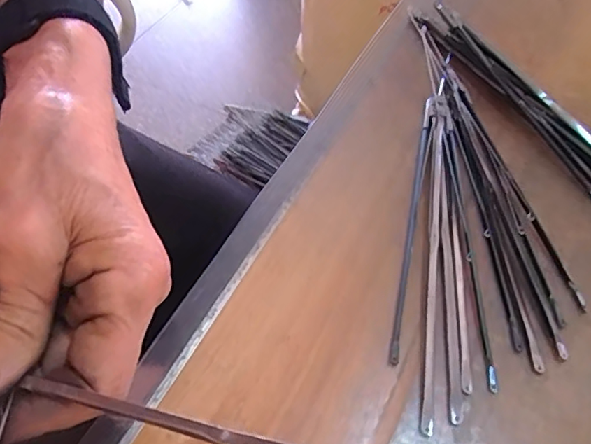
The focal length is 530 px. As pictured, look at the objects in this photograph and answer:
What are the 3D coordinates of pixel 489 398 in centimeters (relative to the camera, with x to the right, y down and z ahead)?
(8.1, 7.4, 22.0)

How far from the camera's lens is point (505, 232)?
0.880 feet

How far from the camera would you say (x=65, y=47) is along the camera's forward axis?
0.212 metres

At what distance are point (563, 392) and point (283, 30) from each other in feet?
4.633

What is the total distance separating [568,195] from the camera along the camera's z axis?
287 millimetres

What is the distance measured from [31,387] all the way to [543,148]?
284mm

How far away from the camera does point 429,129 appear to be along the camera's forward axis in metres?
0.307

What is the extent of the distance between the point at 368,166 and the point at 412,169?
0.024 meters

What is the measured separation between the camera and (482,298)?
0.808ft

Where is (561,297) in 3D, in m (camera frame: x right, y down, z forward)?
(0.126, 0.036, 0.249)

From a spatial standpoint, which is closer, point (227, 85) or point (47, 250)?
point (47, 250)

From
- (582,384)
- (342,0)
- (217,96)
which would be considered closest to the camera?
(582,384)

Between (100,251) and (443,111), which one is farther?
(443,111)

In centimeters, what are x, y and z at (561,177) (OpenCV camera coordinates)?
(15.0, -2.5, 29.6)

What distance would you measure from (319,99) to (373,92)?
0.737 metres

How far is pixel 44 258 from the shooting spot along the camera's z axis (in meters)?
0.175

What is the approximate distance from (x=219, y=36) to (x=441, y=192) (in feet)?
3.994

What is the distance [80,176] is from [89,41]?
0.076 meters

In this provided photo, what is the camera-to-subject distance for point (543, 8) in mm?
444

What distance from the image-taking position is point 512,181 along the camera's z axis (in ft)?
0.933

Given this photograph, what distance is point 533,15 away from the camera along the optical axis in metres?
0.457

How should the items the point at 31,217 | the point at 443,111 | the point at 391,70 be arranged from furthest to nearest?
the point at 391,70 → the point at 443,111 → the point at 31,217

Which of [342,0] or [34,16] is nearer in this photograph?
[34,16]
